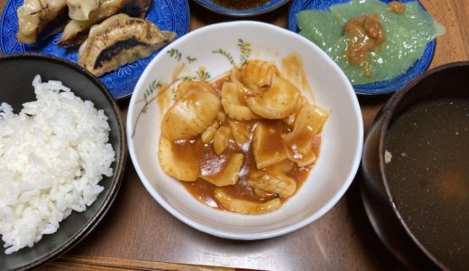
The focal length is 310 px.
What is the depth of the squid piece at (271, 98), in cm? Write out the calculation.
Edge pixels: (257, 115), (293, 84)
True size ≈ 3.1 cm
Size in the image = √((293 − 257)² + (115 − 84)²) = 48 px
Depth = focal length × true size ÷ size in the image = 310 × 3.1 ÷ 48 = 20.0 cm
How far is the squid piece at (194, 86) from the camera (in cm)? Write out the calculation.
Edge pixels: (175, 95), (216, 91)
True size ≈ 2.9 cm
Size in the image = √((216 − 175)² + (95 − 91)²) = 41 px
Depth = focal length × true size ÷ size in the image = 310 × 2.9 ÷ 41 = 21.9 cm
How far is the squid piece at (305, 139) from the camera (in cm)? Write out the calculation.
Edge pixels: (314, 104), (297, 165)
True size ≈ 4.3 cm
Size in the image = √((314 − 297)² + (165 − 104)²) = 63 px
Depth = focal length × true size ÷ size in the image = 310 × 4.3 ÷ 63 = 21.2 cm
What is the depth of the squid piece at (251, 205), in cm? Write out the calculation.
Edge pixels: (214, 193), (281, 205)
True size ≈ 4.3 cm
Size in the image = √((281 − 214)² + (205 − 193)²) = 68 px
Depth = focal length × true size ÷ size in the image = 310 × 4.3 ÷ 68 = 19.6 cm
